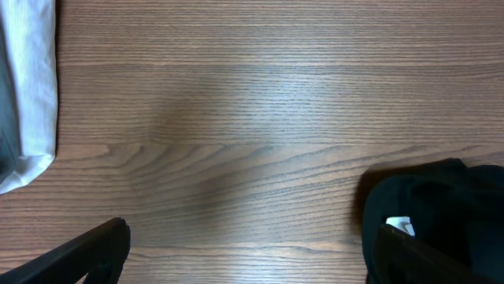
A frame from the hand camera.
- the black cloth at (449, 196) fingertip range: 12 in
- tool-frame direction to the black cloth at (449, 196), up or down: down
